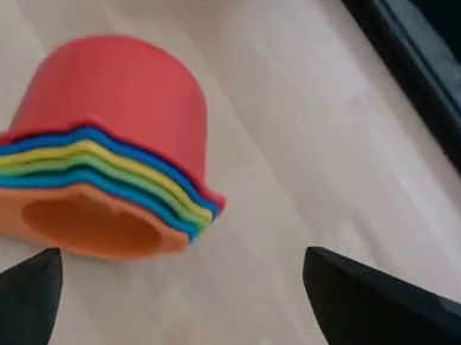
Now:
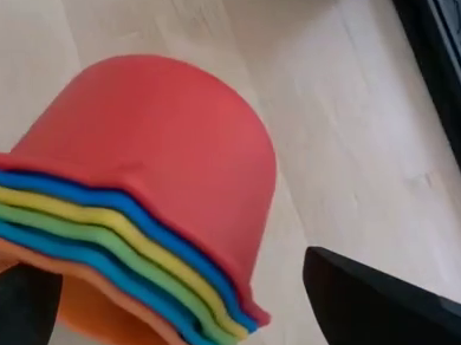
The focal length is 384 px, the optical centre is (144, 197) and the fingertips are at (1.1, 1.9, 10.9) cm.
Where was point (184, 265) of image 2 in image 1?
[148, 168]
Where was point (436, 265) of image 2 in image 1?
[391, 169]
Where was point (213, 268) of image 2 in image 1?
[169, 167]
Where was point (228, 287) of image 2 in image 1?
[185, 180]
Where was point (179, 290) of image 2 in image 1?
[151, 187]
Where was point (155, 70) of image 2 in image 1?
[100, 44]
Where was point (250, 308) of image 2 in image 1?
[206, 194]
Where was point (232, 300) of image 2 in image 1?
[191, 189]
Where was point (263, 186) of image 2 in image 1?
[197, 110]
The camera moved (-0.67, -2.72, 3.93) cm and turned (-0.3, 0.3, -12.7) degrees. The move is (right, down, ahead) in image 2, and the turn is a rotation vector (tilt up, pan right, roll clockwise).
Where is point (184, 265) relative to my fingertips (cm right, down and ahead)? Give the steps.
Match in image 1: (148, 168)
Lens distortion: small
Corrected for the turn = (148, 168) rotated by (0.3, -0.3, 12.7) degrees = (153, 167)
Disparity in y = 167 - 265 = -98 px
Pixels from centre = 167 - 197 = -30 px
Depth = (focal length · move down - pixels from centre · move ahead) / disparity = (384 · (-2.72) - (-30) · 3.93) / (-98) = (-1044.48 - (-117.9)) / (-98) = -926.58 / (-98) = 9.5 cm
Right of the camera = (x - centre x) · depth / focal length = (184 - 144) · 9.5 / 384 = 1.0 cm
Down from the camera = (y - centre y) · depth / focal length = (265 - 197) · 9.5 / 384 = 1.7 cm
From the fingertips = (right, down, depth) - fingertips = (1.0, 1.7, 9.5) - (1.1, 1.9, 10.9) = (-0.1, -0.2, -1.4) cm
Between the fingers? yes
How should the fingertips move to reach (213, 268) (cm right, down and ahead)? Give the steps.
Match in image 1: (169, 167)
Lens distortion: small
Corrected for the turn = (169, 167) rotated by (0.3, -0.3, 12.7) degrees = (173, 171)
Disparity in y = 171 - 268 = -97 px
Pixels from centre = 171 - 197 = -26 px
Depth = (focal length · move down - pixels from centre · move ahead) / disparity = (384 · (-2.72) - (-26) · 3.93) / (-97) = (-1044.48 - (-102.18)) / (-97) = -942.3 / (-97) = 9.7 cm
Right of the camera = (x - centre x) · depth / focal length = (213 - 144) · 9.7 / 384 = 1.7 cm
Down from the camera = (y - centre y) · depth / focal length = (268 - 197) · 9.7 / 384 = 1.8 cm
From the fingertips = (right, down, depth) - fingertips = (1.7, 1.8, 9.7) - (1.1, 1.9, 10.9) = (0.6, -0.1, -1.2) cm
Between the fingers? yes
